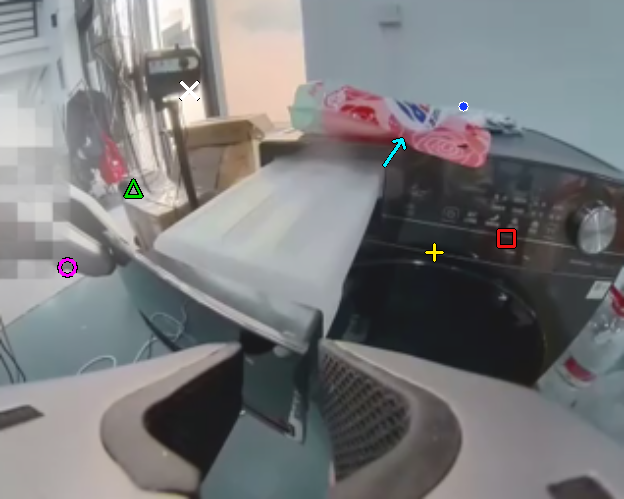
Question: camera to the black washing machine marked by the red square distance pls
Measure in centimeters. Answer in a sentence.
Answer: It's roughly 26.9 centimetres from the lens.

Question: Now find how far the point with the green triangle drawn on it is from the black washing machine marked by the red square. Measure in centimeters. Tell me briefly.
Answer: Just about 170.8 centimetres.

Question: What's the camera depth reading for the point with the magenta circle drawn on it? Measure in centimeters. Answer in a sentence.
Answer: Its depth is about 14.0 centimetres.

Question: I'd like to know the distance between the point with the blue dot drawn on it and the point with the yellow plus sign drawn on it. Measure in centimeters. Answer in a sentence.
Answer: It's about 79.0 centimetres.

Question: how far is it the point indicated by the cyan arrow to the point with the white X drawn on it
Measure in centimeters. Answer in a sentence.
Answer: They're about 71.0 centimetres apart.

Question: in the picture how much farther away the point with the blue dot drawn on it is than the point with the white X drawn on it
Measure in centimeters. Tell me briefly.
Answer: 13.9 centimetres farther.

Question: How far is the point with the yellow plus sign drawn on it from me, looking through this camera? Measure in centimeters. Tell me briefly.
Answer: 32.4 centimetres from the camera.

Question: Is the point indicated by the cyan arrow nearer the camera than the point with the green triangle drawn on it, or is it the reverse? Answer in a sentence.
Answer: The closer one is the point indicated by the cyan arrow.

